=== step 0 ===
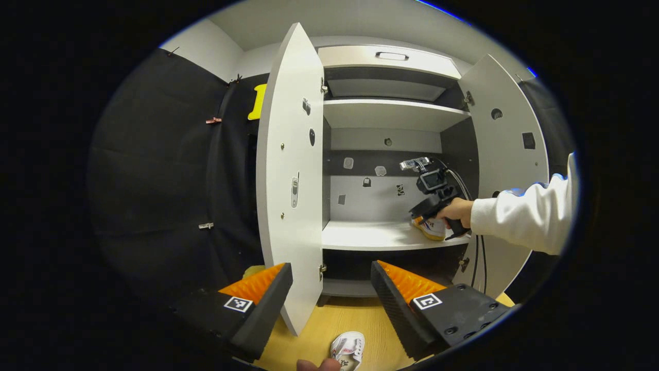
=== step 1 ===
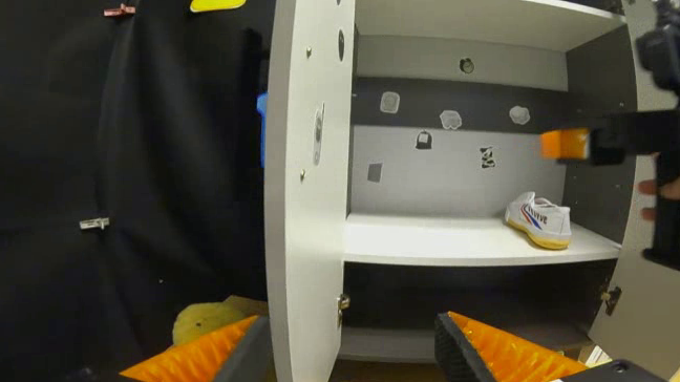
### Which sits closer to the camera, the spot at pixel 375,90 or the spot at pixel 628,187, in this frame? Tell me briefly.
The nearer one is the spot at pixel 628,187.

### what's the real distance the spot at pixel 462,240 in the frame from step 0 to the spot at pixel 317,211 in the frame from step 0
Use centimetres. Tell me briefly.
approx 44.2 cm

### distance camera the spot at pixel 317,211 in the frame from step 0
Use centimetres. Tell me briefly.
Depth: 37.9 cm.

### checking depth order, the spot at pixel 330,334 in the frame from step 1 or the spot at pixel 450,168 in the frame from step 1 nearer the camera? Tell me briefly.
The spot at pixel 330,334 in the frame from step 1 sits closer.

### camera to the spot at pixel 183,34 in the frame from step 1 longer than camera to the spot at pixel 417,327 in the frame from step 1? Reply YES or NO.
YES.

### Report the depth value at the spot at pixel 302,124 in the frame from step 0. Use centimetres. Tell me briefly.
About 26.3 cm from the camera.

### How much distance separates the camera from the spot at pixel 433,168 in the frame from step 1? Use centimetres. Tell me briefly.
Close to 70.9 cm.

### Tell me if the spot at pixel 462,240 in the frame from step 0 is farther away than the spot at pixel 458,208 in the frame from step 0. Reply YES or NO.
YES.

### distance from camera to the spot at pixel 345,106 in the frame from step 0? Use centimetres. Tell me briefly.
That's 44.1 cm.

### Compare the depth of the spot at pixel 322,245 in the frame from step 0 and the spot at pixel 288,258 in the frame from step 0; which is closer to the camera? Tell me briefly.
The spot at pixel 288,258 in the frame from step 0, I think.

